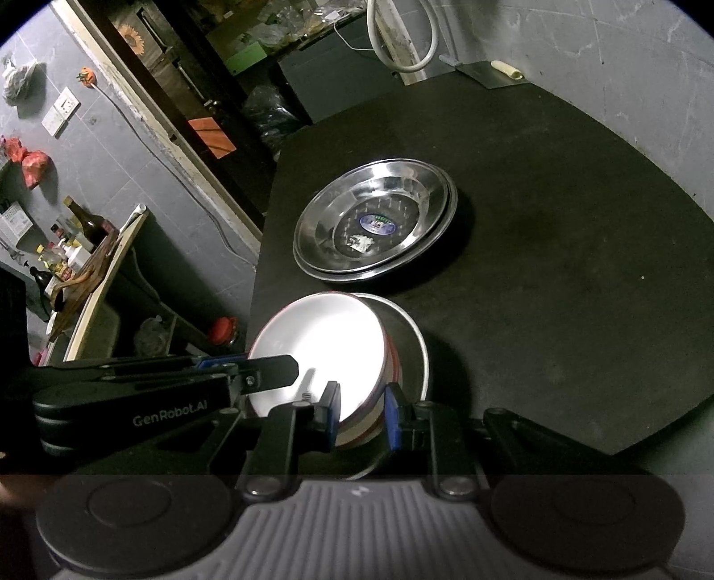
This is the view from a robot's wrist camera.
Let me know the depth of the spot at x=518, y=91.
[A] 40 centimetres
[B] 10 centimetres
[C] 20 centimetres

[A]

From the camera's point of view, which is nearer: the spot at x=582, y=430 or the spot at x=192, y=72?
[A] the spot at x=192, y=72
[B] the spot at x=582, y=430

[B]

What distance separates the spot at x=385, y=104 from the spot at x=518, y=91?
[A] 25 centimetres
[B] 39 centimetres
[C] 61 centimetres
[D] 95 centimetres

[A]

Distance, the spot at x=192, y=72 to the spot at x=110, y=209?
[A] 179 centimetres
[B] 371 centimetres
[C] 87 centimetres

[C]

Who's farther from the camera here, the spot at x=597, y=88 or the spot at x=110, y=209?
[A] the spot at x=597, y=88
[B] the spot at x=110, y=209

[B]

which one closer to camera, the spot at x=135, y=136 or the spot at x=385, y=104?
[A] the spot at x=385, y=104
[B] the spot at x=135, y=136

[A]

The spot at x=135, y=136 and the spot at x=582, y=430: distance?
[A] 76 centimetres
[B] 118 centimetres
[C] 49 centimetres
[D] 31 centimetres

[B]

